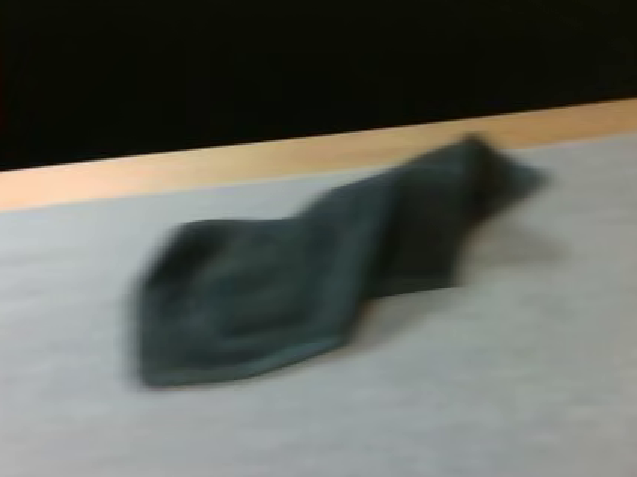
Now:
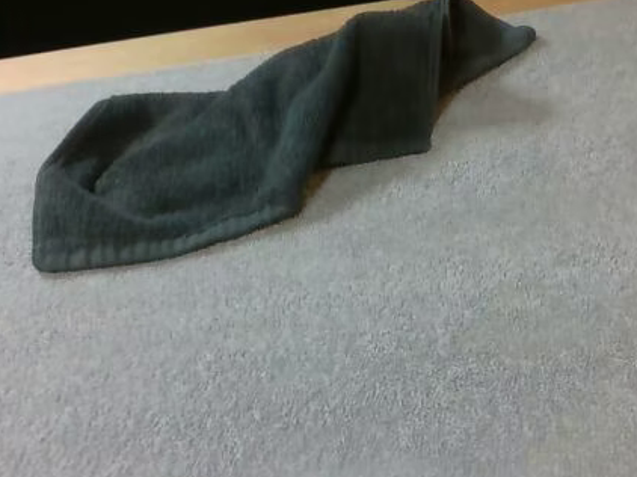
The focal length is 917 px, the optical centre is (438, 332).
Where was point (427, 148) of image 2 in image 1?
[457, 283]
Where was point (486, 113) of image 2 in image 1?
[507, 250]
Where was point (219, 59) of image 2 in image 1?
[273, 183]
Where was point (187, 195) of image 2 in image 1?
[256, 322]
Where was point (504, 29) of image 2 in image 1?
[522, 171]
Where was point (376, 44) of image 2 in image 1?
[417, 196]
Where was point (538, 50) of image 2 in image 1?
[547, 190]
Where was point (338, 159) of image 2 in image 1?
[382, 290]
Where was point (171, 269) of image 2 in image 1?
[244, 388]
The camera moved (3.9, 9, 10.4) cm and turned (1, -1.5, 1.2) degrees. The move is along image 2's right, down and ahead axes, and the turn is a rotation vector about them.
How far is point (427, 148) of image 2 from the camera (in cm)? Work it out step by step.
In image 1: (457, 283)
Lens distortion: small
Without the rotation = (457, 283) rotated by (-1, 1.5, -1.2) degrees = (480, 298)
Disparity in y = 298 - 148 = 150 px
Pixels from centre = 298 - 332 = -34 px
Depth = (focal length * move down - pixels from centre * move ahead) / disparity = (917 * 9 - (-34) * 10.4) / 150 = (8253 - (-353.6)) / 150 = 8606.6 / 150 = 57.4 cm
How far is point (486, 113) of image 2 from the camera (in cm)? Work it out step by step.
In image 1: (507, 250)
Lens distortion: small
Without the rotation = (507, 250) rotated by (-1, 1.5, -1.2) degrees = (530, 264)
Disparity in y = 264 - 113 = 151 px
Pixels from centre = 264 - 332 = -68 px
Depth = (focal length * move down - pixels from centre * move ahead) / disparity = (917 * 9 - (-68) * 10.4) / 151 = (8253 - (-707.2)) / 151 = 8960.2 / 151 = 59.3 cm
